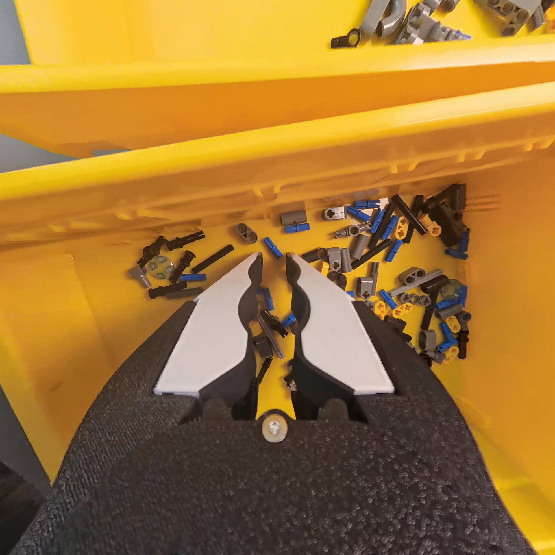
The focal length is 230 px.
- What is the distance between point (398, 241) and the blue pin seen at (272, 247), measured point to point in inches?
= 3.2
- What is the distance between point (91, 391) and point (528, 477), measured point to point in inches?
= 11.1
- What is the distance between point (9, 238) and point (516, 391), measured point to point in inches?
= 10.4
- What is the distance between point (407, 25) and point (298, 278), measured point to point in inches?
= 5.7
- Depth reading at point (398, 241) in inches?
= 6.0
- Relative to the camera, is point (528, 477) farther off than point (407, 25)?
= yes
